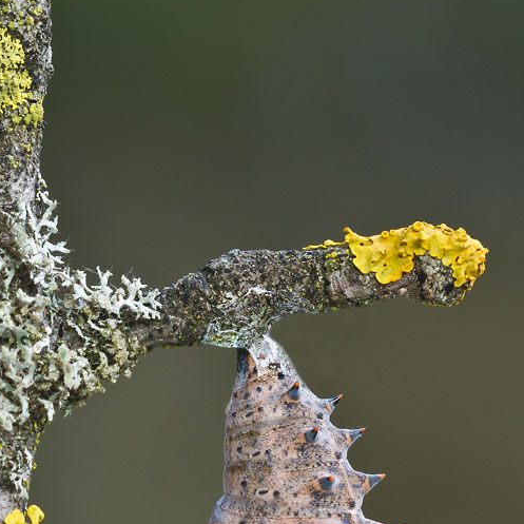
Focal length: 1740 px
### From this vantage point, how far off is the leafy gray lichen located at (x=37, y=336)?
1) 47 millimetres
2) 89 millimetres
2

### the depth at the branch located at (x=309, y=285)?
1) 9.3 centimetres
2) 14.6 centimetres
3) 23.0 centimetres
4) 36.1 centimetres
1

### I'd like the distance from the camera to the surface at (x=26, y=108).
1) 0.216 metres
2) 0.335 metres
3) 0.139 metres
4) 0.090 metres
4

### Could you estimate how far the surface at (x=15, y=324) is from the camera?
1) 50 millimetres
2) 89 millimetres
2

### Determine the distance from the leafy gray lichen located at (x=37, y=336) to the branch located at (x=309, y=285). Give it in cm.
1.5 centimetres

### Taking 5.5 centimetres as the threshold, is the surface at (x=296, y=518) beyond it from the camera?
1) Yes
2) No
1

